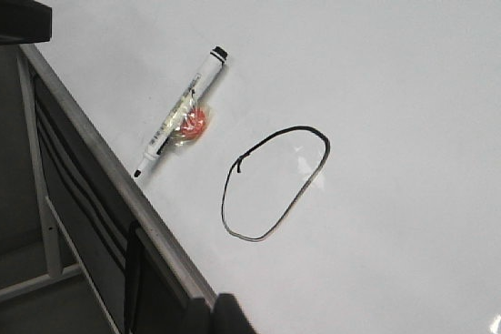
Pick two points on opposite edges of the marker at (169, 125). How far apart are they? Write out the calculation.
Real size ≈ 13.8 cm
Edges: (133, 176), (223, 50)
Size in pixels = √((223 − 133)² + (176 − 50)²) = 155 px
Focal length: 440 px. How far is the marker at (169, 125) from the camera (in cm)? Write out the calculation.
Depth = focal length × real size / size in pixels = 440 × 13.8 / 155 = 39.2 cm
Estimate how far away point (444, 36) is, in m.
0.293
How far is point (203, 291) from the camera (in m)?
0.359
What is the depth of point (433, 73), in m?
0.292
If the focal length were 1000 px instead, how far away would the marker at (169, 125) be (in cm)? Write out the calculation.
Depth = focal length × real size / size in pixels = 1000 × 13.8 / 155 = 89.0 cm
